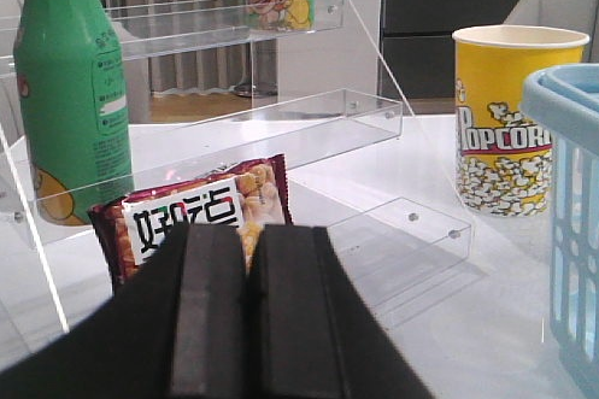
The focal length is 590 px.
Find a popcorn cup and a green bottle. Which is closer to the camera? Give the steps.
Popcorn cup: at (509, 117), depth ≈ 55.7 cm
Green bottle: at (70, 75), depth ≈ 35.5 cm
Compare the depths: 35.5 < 55.7
Answer: green bottle
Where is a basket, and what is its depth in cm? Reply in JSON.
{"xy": [593, 233], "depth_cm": 33.3}
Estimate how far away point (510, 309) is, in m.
0.45
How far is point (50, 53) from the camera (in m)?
0.35
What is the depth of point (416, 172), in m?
0.72
